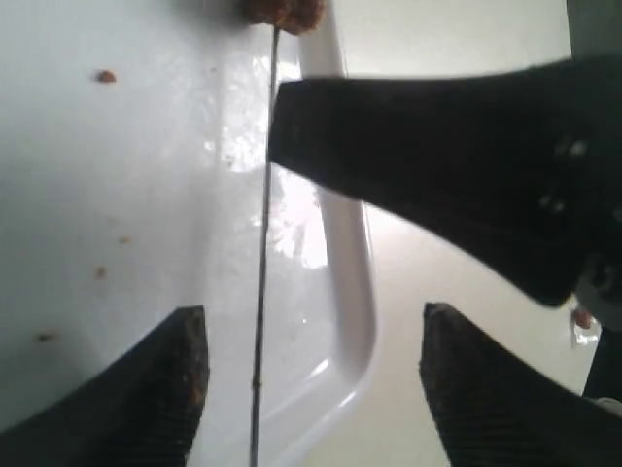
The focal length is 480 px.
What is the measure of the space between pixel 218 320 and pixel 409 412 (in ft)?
0.462

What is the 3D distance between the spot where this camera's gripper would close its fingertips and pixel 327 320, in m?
0.072

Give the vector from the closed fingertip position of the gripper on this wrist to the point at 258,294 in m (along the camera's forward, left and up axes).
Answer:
(0.041, 0.019, 0.004)

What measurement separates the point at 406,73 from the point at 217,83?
0.449ft

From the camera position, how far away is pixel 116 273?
122mm

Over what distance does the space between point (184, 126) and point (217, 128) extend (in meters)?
0.012

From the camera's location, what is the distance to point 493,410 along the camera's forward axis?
7.9 cm

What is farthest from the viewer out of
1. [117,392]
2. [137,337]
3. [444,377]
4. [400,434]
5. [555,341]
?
[555,341]

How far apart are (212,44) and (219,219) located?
54 millimetres

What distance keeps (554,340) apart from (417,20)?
35.8 centimetres

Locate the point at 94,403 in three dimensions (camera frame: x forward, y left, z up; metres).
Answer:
(0.075, 0.033, -0.030)

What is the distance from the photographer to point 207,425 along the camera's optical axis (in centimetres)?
14.2

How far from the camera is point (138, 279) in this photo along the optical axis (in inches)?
4.98

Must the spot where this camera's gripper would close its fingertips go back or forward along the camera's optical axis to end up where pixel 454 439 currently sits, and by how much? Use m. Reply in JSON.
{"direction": "back", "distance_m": 0.022}

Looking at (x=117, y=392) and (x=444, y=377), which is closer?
(x=117, y=392)

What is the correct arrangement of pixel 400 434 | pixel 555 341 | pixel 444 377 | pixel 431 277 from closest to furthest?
1. pixel 444 377
2. pixel 400 434
3. pixel 431 277
4. pixel 555 341

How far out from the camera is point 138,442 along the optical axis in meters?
0.076

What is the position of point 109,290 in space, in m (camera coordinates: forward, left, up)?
(0.120, 0.050, -0.020)

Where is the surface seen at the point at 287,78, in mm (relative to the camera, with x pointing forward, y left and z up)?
(177, 8, 49)

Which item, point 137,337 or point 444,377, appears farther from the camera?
point 137,337

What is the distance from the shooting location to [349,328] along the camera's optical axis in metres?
0.199

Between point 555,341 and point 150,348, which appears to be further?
point 555,341

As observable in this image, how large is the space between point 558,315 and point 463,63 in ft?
1.005

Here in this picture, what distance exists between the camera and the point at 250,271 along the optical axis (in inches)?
6.22

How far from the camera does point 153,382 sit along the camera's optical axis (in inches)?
3.28

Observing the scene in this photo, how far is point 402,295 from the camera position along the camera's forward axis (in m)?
0.242

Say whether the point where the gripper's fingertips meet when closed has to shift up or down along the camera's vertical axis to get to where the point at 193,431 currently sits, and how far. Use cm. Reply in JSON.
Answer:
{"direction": "down", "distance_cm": 1.7}
